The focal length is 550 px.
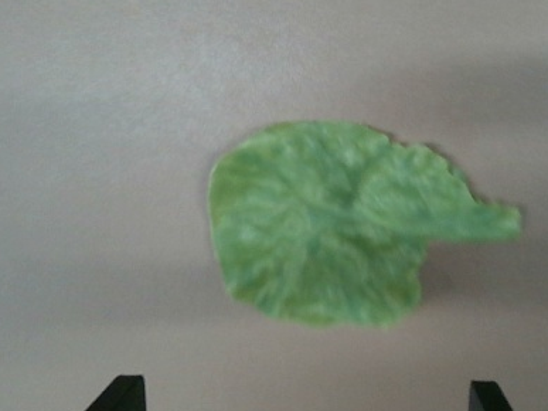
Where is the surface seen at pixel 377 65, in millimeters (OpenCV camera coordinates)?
(49, -66, 255)

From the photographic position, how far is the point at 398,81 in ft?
0.834

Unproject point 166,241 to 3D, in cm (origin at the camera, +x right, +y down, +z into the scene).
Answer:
(-5.5, 1.9, 29.3)

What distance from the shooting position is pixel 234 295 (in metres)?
0.289

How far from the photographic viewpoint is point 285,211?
0.275m

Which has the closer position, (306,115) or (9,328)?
(306,115)

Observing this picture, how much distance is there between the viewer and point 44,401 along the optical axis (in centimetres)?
32.6

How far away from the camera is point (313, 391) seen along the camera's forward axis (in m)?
0.295

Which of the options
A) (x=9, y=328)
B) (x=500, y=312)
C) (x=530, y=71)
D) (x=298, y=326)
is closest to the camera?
(x=530, y=71)

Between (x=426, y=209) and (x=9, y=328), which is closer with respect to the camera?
(x=426, y=209)

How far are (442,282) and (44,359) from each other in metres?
0.221

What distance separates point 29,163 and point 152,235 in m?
0.073

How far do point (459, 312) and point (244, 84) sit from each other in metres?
0.157

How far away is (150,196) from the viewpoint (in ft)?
0.948

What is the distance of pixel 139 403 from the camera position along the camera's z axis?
0.154m

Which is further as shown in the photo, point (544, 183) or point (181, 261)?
point (181, 261)

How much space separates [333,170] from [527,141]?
0.094m

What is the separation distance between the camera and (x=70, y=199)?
297mm

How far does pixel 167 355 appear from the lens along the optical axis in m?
0.306

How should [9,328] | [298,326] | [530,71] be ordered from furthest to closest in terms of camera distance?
1. [9,328]
2. [298,326]
3. [530,71]

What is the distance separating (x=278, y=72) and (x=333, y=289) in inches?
4.37

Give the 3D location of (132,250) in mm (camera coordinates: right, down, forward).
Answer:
(-73, 23, 297)
